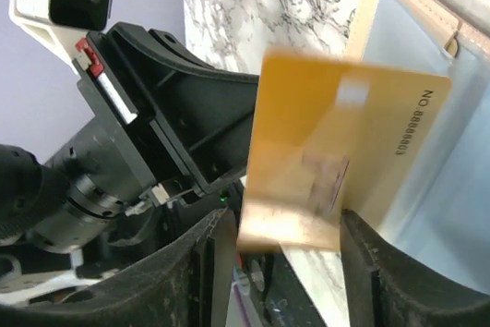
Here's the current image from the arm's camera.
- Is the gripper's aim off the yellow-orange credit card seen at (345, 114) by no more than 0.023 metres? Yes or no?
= no
